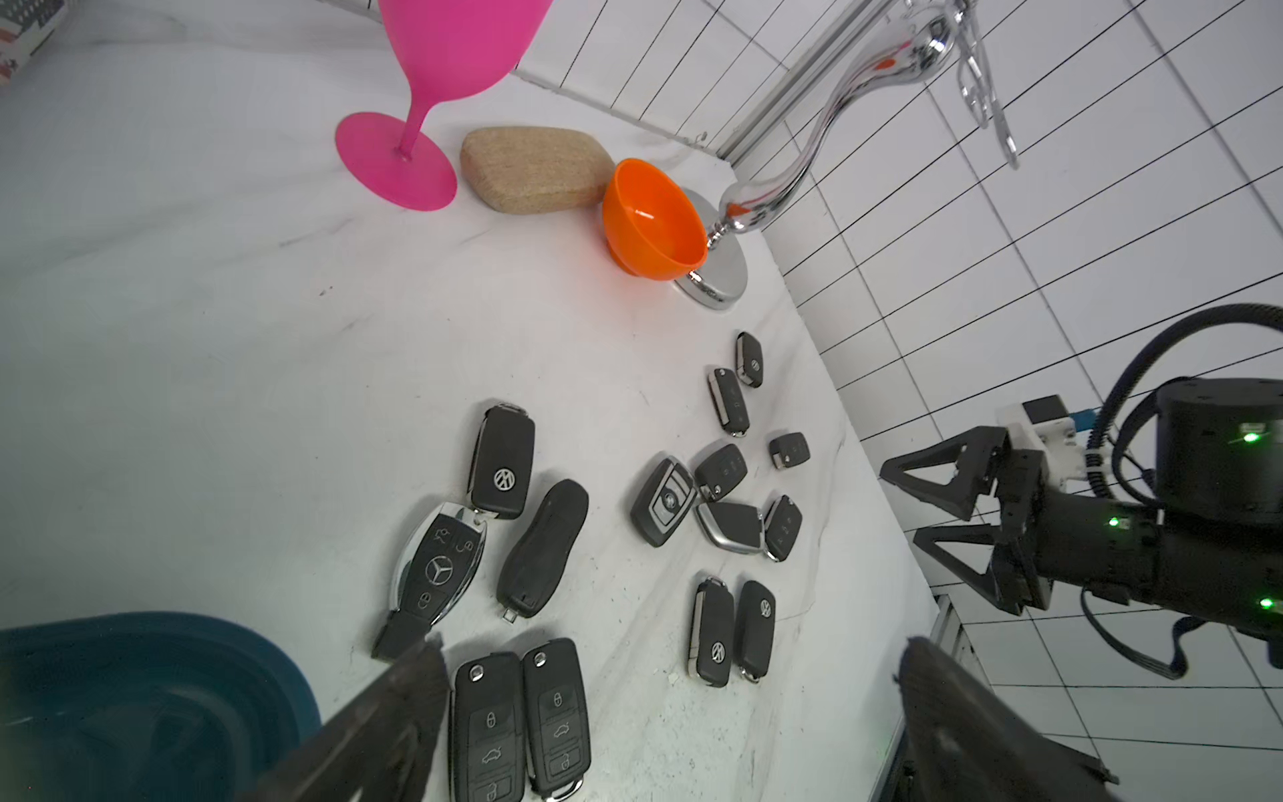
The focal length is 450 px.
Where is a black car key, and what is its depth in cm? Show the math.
Pixel: (550, 663)
Edges: (527, 721), (587, 716)
Apparent span = √((587 - 527)² + (721 - 716)²) = 60 px
Actual span ≈ 3.3 cm
Distance from the camera = focal length × actual span / apparent span = 450 × 3.3 / 60 = 24.8 cm
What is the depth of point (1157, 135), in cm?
46.1
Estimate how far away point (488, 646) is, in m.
0.243
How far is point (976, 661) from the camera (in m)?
0.632
